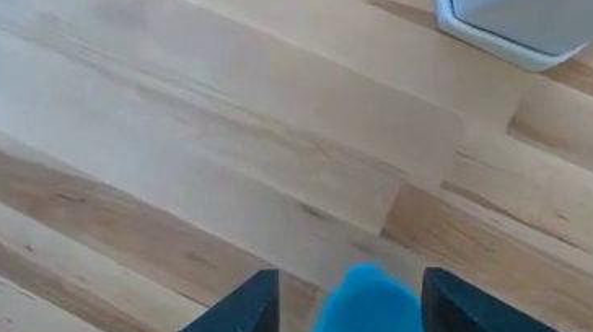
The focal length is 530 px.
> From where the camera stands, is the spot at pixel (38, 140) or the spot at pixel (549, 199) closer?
spot at pixel (549, 199)
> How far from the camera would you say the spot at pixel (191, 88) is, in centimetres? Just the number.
35.9
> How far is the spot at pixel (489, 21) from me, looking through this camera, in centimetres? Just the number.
29.5
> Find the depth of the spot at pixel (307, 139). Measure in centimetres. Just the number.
34.4
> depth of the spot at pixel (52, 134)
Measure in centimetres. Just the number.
36.6
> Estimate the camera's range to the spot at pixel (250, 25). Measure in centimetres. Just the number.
36.0
